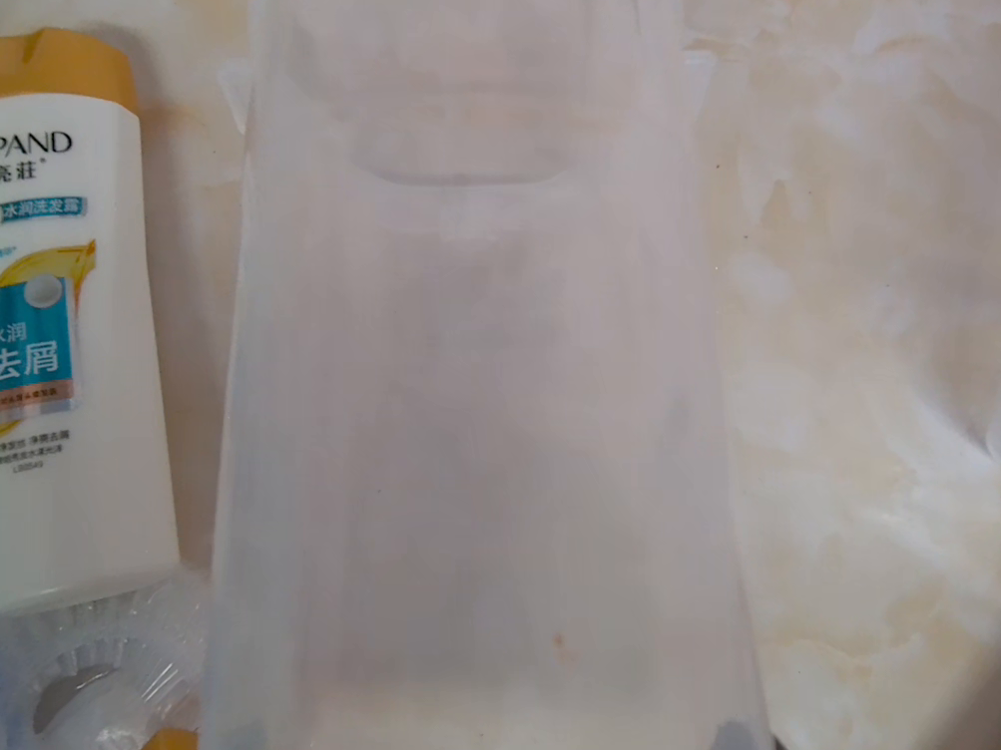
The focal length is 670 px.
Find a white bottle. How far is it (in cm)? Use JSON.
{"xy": [68, 528], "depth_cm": 12.8}
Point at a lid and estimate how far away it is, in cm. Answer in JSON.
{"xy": [48, 62], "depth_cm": 14.6}
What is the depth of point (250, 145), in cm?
16.4
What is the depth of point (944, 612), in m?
0.158
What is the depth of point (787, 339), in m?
0.169
